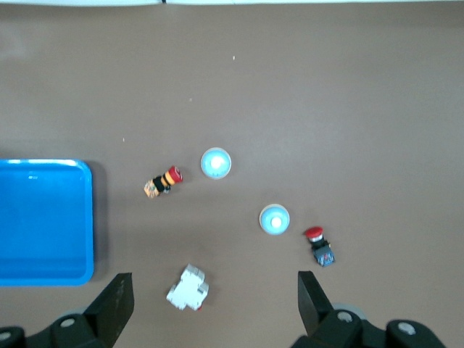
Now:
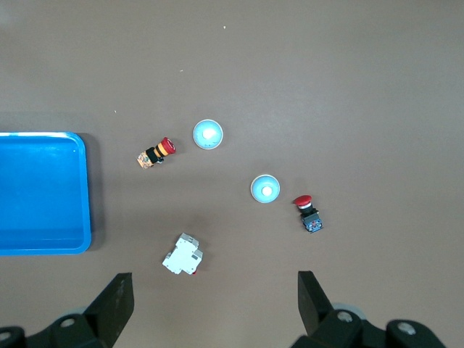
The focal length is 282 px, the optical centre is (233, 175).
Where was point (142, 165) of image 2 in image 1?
[148, 194]
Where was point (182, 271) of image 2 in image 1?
[187, 306]
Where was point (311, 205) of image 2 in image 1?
[322, 237]
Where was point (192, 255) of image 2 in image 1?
[198, 289]
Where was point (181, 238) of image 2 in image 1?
[187, 270]
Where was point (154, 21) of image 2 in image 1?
[164, 52]
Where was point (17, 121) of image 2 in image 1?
[26, 148]
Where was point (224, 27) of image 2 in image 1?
[233, 57]
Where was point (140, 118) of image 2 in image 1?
[148, 146]
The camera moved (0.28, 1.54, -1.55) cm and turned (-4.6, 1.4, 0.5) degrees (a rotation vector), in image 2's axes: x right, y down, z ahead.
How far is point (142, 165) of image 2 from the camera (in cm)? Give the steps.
Same point in image 1: (148, 194)
Lens distortion: small
Without the rotation = (148, 194) rotated by (4.6, -1.4, -0.5) degrees = (141, 172)
Disparity in y = 172 - 165 = 7 px, too small to triangulate
Estimated depth ~ 59.2 cm
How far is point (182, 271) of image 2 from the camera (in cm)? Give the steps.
Same point in image 1: (187, 306)
Lens distortion: small
Without the rotation = (187, 306) rotated by (4.6, -1.4, -0.5) degrees = (183, 280)
Disparity in y = 280 - 271 = 9 px, too small to triangulate
Estimated depth ~ 64.9 cm
